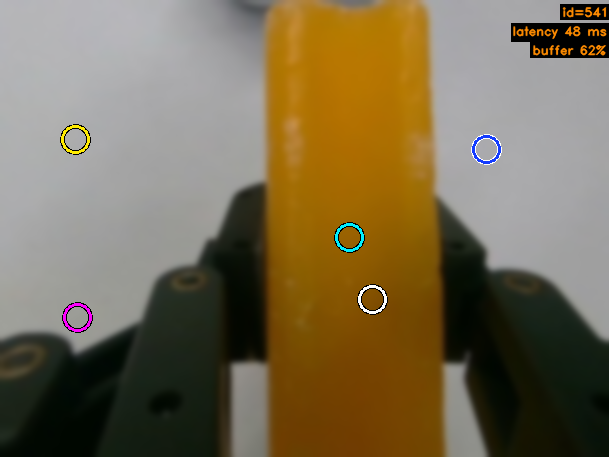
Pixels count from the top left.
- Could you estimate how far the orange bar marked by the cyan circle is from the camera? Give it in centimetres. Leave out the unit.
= 7.7
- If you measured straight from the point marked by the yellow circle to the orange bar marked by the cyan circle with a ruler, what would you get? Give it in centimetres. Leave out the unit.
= 20.3
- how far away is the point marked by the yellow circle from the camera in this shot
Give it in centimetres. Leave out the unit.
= 22.2
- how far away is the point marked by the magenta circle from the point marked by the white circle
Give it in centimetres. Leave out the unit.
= 17.5
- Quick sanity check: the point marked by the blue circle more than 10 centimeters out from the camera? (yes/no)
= yes
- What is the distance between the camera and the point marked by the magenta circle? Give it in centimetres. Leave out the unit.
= 19.8
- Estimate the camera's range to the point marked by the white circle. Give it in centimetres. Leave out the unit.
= 7.6
